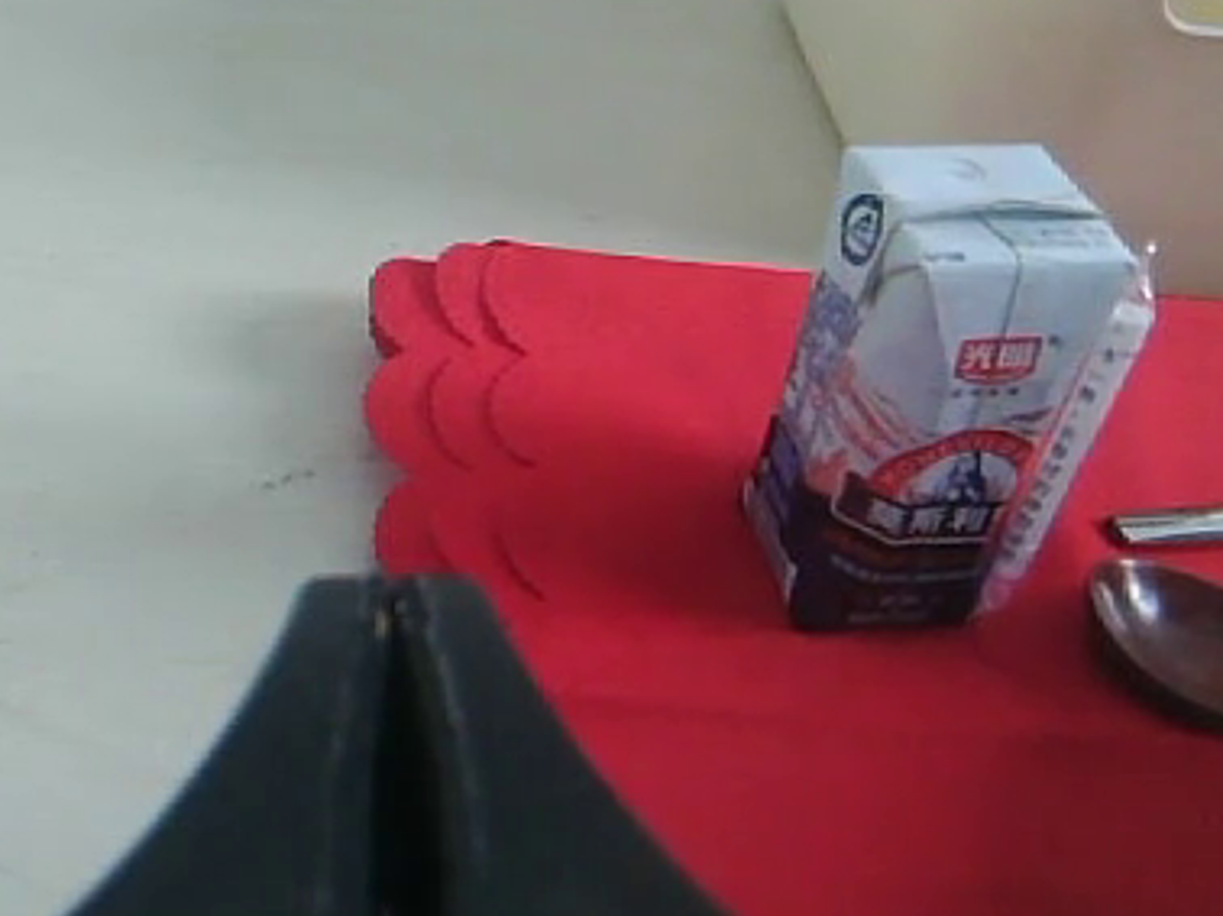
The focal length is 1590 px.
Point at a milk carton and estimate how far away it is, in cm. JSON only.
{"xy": [972, 283], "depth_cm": 29.1}
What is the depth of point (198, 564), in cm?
36.3
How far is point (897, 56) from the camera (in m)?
0.49
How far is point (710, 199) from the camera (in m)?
0.51
